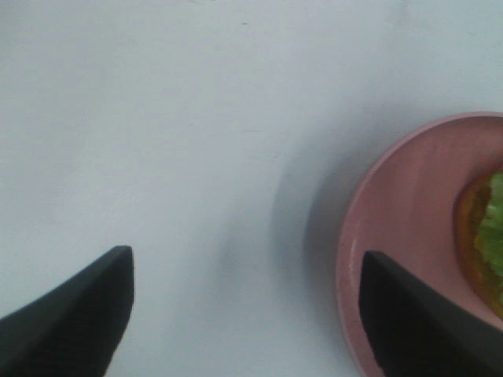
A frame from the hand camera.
1. Fingertips to the pink plate near (402, 204): how far?
16.7 centimetres
2. Compute the lateral displacement of the burger near (486, 236) from the center of the fingertips.
Right: 13.4 centimetres
3. How far in front of the end effector tip, along its axis, is the burger near (486, 236)?
9.2 centimetres
